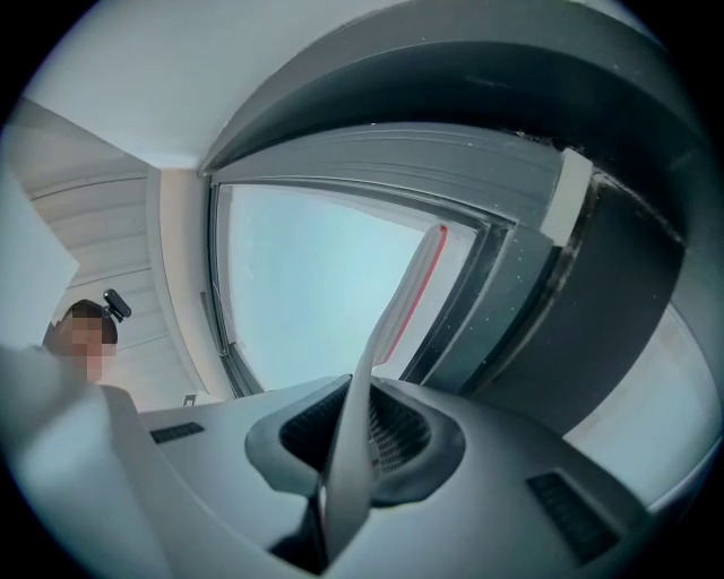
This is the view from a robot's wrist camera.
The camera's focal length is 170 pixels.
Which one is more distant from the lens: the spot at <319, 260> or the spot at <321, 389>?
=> the spot at <319, 260>
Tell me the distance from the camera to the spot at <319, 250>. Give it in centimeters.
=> ~22.0 centimeters
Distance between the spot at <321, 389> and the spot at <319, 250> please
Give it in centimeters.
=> ~17.7 centimeters
